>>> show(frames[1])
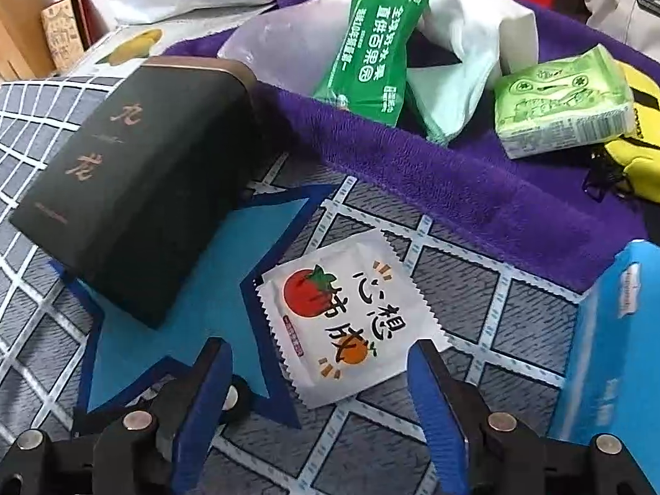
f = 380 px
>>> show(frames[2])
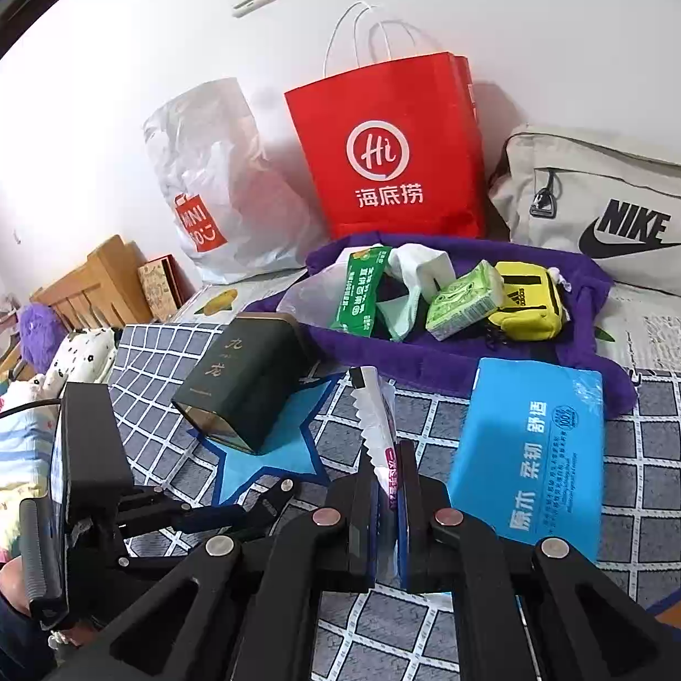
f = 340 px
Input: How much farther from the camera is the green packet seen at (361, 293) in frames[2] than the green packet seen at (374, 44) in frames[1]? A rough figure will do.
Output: 156 mm.
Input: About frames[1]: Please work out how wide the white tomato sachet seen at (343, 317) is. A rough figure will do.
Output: 62 mm.
